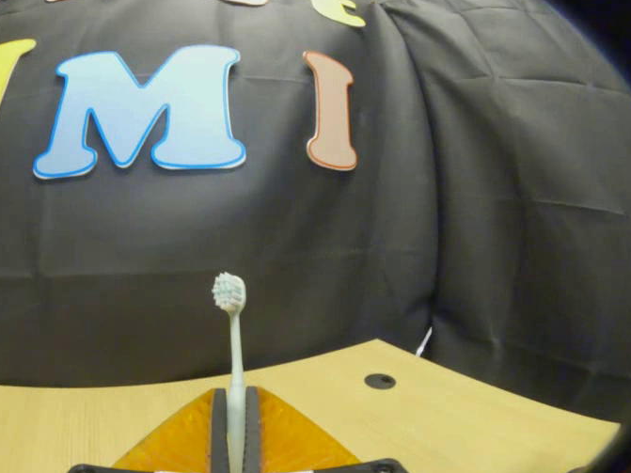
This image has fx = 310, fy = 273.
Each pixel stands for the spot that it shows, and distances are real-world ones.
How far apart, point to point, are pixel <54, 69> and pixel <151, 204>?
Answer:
approximately 43.8 cm
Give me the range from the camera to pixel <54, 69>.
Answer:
approximately 34.0 cm
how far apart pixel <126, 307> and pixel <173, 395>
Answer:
approximately 18.5 cm
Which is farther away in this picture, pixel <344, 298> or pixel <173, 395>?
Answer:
pixel <344, 298>
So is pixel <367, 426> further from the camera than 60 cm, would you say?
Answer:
no
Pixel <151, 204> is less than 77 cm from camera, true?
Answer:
yes
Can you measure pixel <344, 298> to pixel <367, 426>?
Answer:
approximately 32.6 cm
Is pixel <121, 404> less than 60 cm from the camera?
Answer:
yes
